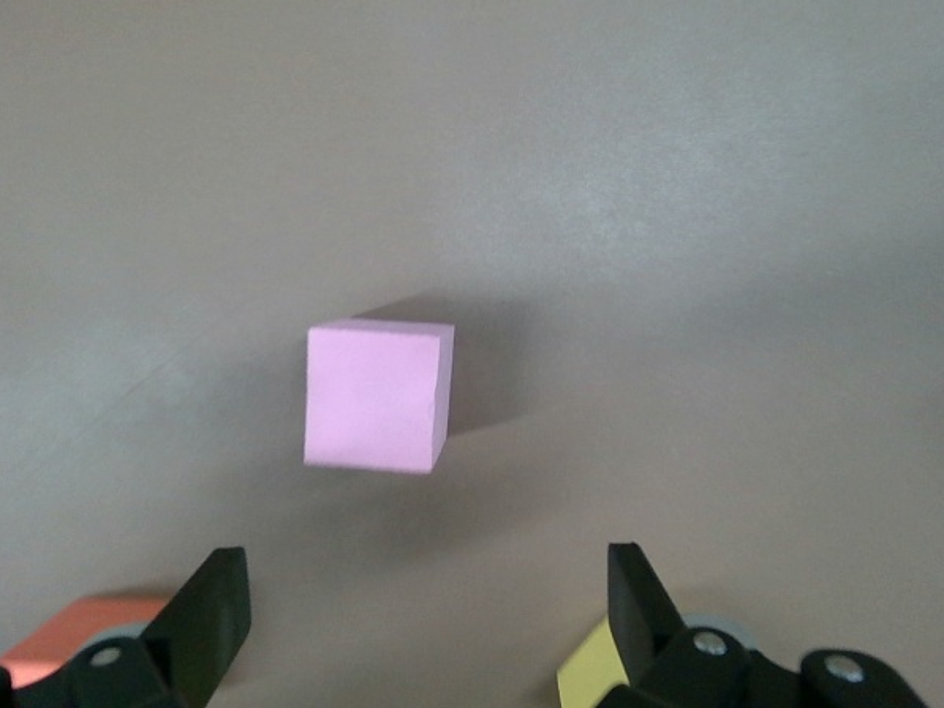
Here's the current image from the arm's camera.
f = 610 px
The gripper-frame move from the fingertips to the orange block is 0.204m to the left, 0.120m down and 0.145m forward.
The gripper-frame move from the fingertips to the light pink foam cube is 0.027m to the left, 0.029m up and 0.103m forward.
